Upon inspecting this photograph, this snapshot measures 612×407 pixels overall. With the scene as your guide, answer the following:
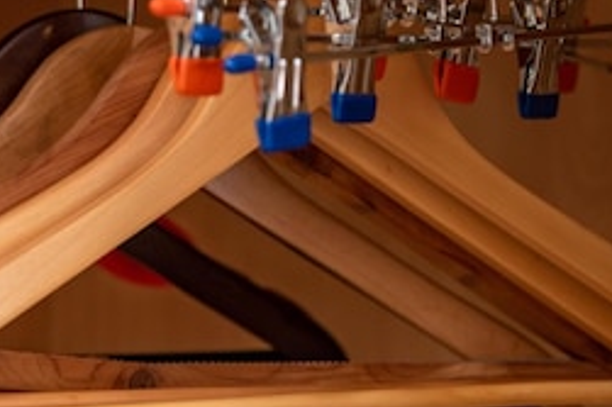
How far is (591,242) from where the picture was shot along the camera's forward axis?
3.59 feet

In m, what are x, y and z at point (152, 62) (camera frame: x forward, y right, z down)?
(1.01, -0.08, -0.08)

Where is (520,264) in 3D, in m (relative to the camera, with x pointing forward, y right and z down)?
(1.09, 0.12, 0.03)

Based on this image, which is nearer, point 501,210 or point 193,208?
point 501,210

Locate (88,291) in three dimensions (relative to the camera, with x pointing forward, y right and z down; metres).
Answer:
(1.74, -0.20, 0.08)

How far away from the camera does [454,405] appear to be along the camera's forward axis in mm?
997

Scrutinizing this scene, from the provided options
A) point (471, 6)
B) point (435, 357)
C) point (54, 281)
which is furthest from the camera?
point (435, 357)

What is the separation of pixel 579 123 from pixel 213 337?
39 cm

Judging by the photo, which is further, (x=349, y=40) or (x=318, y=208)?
(x=318, y=208)

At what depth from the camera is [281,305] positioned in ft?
4.30

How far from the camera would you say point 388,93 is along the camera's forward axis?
1.03 meters

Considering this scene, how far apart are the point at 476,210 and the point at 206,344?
641mm

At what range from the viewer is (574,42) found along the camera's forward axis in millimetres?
1109

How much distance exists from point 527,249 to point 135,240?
265 millimetres

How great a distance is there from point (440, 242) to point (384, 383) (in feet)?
0.41

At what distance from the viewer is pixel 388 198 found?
1.08 m

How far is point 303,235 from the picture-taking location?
1.16 meters

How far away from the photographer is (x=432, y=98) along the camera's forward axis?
105 cm

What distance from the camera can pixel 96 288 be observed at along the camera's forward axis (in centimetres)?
173

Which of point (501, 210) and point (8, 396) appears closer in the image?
point (8, 396)

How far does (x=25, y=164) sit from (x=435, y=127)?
23cm

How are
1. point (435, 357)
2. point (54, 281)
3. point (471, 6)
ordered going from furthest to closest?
1. point (435, 357)
2. point (471, 6)
3. point (54, 281)

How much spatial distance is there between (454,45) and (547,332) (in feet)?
0.88
